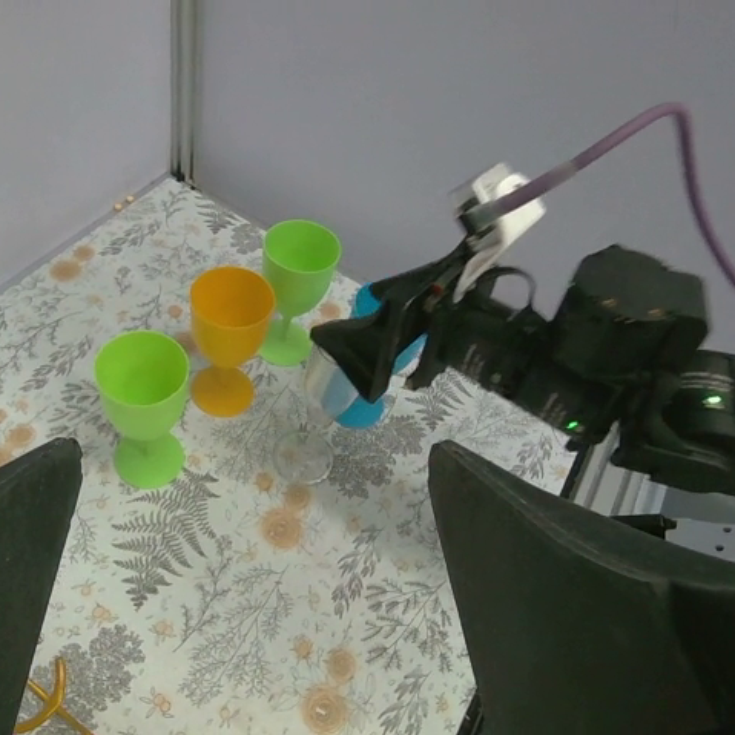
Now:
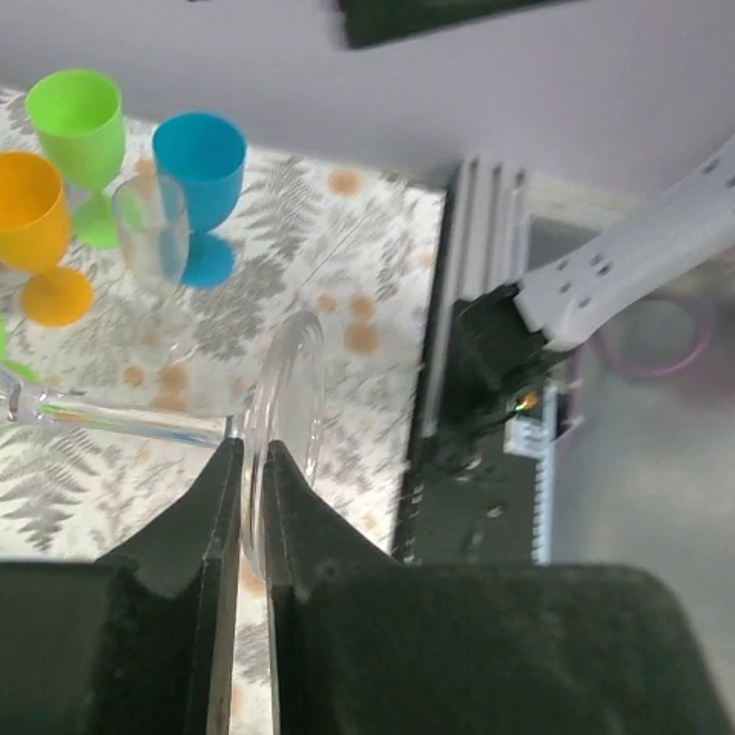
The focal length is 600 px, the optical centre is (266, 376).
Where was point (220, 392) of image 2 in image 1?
[335, 523]
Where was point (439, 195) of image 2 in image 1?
hidden
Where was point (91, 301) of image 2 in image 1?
[249, 404]
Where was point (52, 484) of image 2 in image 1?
[164, 549]
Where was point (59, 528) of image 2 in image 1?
[156, 591]
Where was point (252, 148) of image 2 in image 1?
hidden
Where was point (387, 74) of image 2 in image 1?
hidden
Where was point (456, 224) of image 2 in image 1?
[597, 447]
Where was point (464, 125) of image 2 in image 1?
hidden
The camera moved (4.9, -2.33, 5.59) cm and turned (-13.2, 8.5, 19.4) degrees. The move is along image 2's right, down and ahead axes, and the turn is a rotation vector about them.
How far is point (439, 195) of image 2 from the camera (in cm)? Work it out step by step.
Same point in image 1: hidden, so can't triangulate
Depth ≈ 73.5 cm
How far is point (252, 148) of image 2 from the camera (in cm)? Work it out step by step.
Same point in image 1: hidden, so can't triangulate
Depth ≈ 74.5 cm
